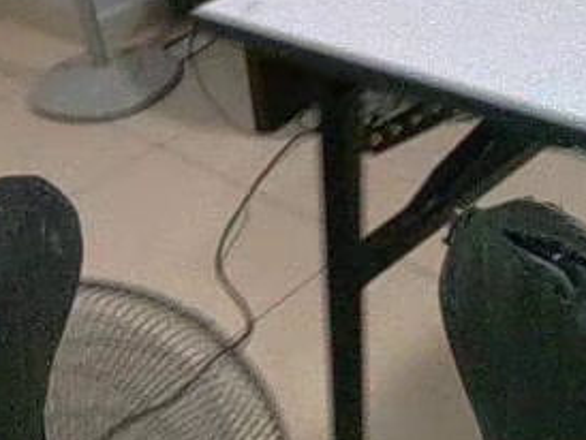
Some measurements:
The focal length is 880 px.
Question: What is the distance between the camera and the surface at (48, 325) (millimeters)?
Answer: 83 mm

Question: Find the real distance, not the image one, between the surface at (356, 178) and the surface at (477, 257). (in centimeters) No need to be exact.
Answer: 55 cm

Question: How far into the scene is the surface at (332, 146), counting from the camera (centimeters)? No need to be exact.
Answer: 62 cm

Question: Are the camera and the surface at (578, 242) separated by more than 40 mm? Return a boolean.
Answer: true

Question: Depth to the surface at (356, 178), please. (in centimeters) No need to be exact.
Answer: 63 cm

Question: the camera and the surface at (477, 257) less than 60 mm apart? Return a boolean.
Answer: false

